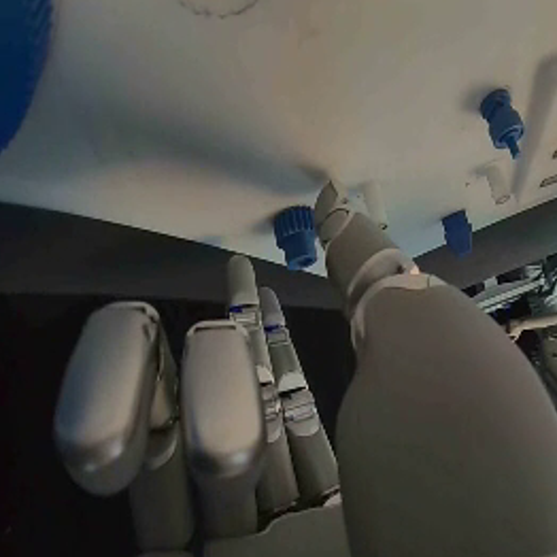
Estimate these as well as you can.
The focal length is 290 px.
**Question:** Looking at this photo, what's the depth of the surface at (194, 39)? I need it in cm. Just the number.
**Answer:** 6.3

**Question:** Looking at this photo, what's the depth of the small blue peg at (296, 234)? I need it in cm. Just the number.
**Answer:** 14.0

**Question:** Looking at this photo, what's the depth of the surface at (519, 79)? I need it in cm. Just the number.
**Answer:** 7.6

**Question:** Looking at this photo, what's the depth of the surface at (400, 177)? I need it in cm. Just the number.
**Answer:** 13.5

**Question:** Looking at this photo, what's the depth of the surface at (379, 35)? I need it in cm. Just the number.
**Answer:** 6.8

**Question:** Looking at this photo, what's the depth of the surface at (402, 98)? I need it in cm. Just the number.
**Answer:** 8.9

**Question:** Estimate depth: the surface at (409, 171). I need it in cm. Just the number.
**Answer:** 13.0

